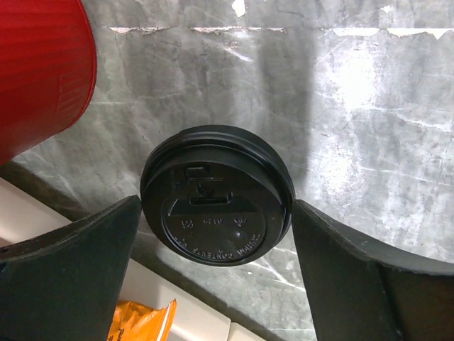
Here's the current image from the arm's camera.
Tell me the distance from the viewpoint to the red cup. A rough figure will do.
108 millimetres

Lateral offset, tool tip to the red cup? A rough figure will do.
left by 65 millimetres

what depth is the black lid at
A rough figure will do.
136 millimetres

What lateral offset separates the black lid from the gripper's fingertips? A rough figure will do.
right by 2 millimetres

